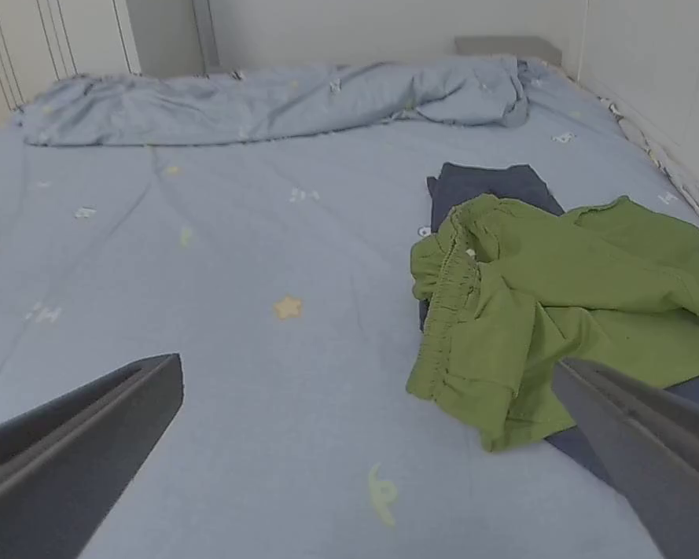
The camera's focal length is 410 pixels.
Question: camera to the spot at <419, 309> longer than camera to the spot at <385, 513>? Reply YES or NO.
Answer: YES

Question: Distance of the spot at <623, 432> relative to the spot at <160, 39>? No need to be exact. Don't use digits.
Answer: one thousand eight hundred one millimetres

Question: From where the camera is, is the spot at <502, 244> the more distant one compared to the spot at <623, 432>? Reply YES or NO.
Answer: YES

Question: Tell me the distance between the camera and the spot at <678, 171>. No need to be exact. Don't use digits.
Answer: five hundred ninety-seven millimetres

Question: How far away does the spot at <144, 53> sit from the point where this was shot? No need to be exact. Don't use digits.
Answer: one thousand two hundred seventy-three millimetres

